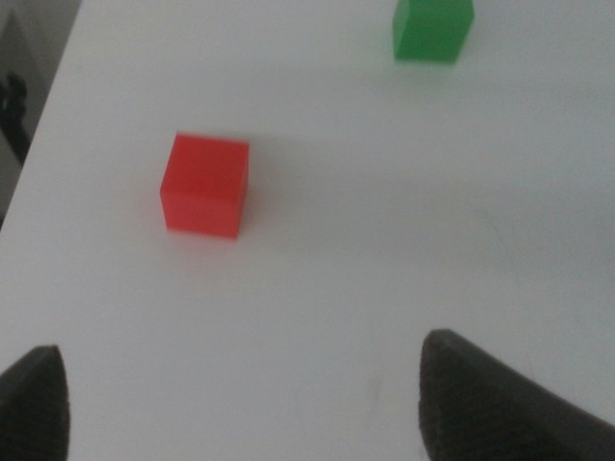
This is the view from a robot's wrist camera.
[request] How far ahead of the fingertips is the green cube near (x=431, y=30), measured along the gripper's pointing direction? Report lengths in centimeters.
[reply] 37.5 centimeters
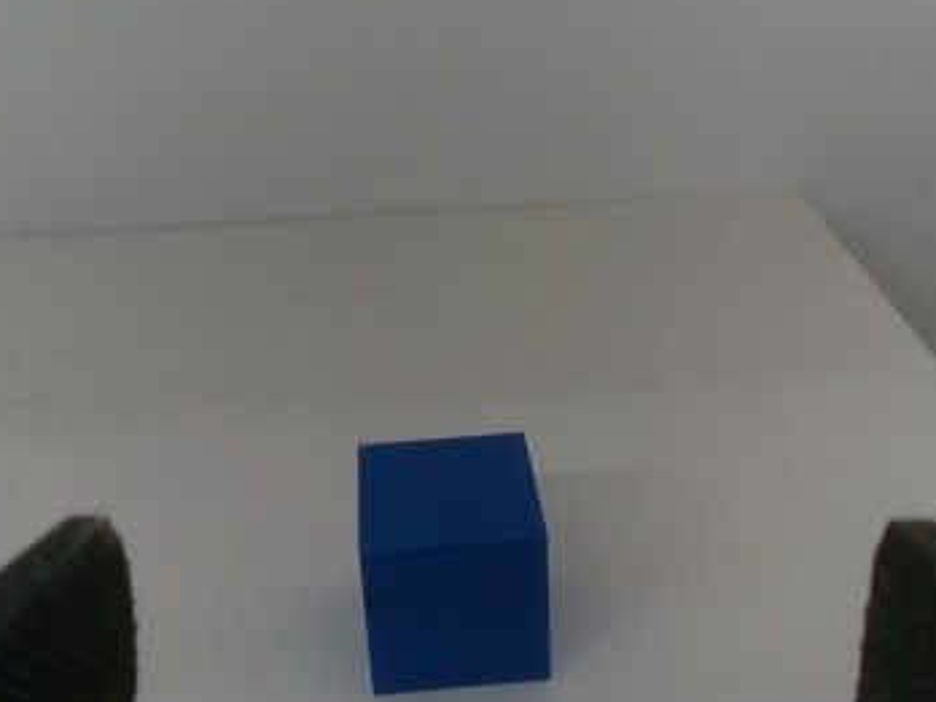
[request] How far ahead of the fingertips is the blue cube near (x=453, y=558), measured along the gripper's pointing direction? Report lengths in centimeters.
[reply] 17.0 centimeters
